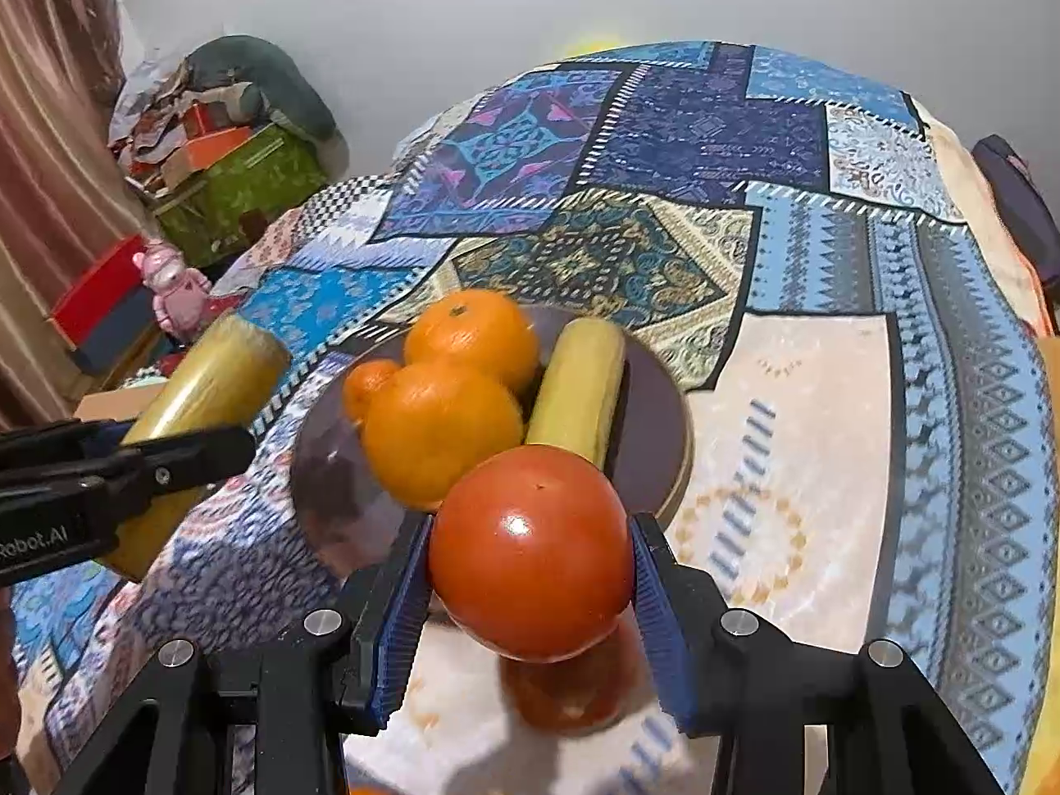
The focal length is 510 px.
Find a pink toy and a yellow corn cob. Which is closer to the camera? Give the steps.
Pink toy: at (178, 288), depth ~ 81.9 cm
Yellow corn cob: at (583, 376), depth ~ 22.6 cm
Depths: 22.6 < 81.9
Answer: yellow corn cob
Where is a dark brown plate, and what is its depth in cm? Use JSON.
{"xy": [351, 520], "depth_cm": 21.7}
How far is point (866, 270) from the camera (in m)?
0.271
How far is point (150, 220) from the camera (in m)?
1.277
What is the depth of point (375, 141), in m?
1.449
